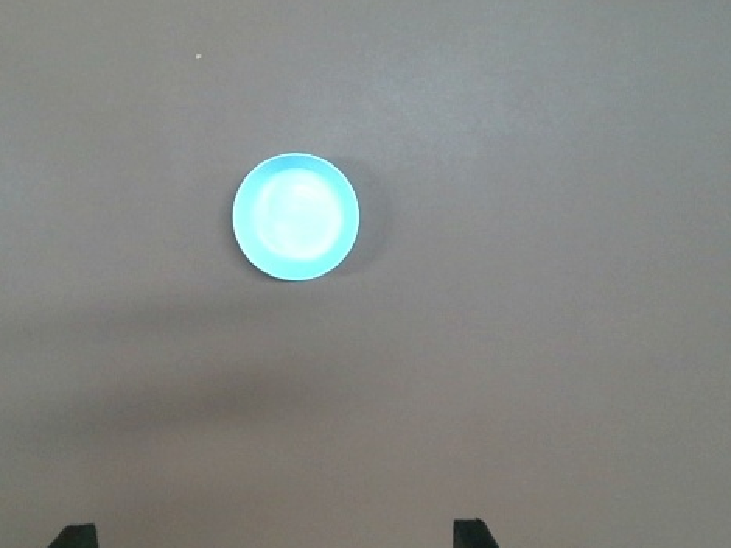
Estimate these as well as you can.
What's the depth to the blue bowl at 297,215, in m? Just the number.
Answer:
0.597
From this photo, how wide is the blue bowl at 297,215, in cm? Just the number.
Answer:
11.9
